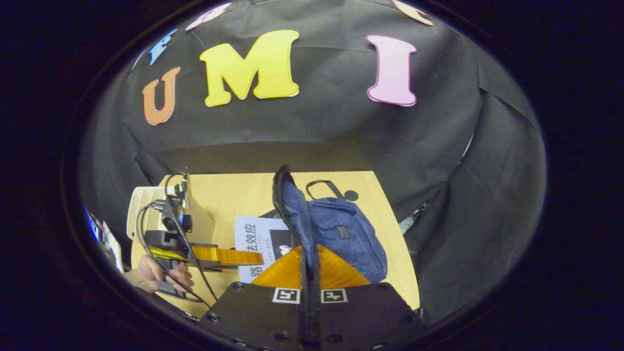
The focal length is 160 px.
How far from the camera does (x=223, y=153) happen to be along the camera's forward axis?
1.982ft

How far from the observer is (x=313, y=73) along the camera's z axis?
14.58 inches

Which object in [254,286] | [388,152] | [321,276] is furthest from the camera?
[388,152]

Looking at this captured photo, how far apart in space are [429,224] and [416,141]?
66.0 centimetres

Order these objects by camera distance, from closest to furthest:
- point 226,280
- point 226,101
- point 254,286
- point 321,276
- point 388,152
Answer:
point 254,286
point 321,276
point 226,280
point 226,101
point 388,152

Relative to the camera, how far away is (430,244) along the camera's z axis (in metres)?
0.764

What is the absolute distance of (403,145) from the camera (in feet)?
1.790

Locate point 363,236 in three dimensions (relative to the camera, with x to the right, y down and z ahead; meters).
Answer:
(0.152, 0.146, 0.415)

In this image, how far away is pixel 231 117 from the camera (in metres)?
0.489

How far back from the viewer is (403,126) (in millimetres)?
473

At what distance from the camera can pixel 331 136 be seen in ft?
1.792

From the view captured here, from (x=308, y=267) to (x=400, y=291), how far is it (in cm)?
44.0

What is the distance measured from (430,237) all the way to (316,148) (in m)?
0.941

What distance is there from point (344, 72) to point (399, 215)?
3.225 feet

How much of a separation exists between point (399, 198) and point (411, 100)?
60.2cm

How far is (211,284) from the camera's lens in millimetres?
340

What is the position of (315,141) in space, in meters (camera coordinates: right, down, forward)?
(0.024, -0.206, 0.563)

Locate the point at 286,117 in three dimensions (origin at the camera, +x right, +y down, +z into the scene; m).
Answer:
(-0.077, -0.284, 0.494)

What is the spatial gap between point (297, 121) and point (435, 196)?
0.899m

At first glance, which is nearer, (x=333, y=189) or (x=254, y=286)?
(x=254, y=286)

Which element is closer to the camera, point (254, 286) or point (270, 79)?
point (254, 286)

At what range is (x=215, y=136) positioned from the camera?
0.542 m

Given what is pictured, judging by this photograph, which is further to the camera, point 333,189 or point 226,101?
point 333,189
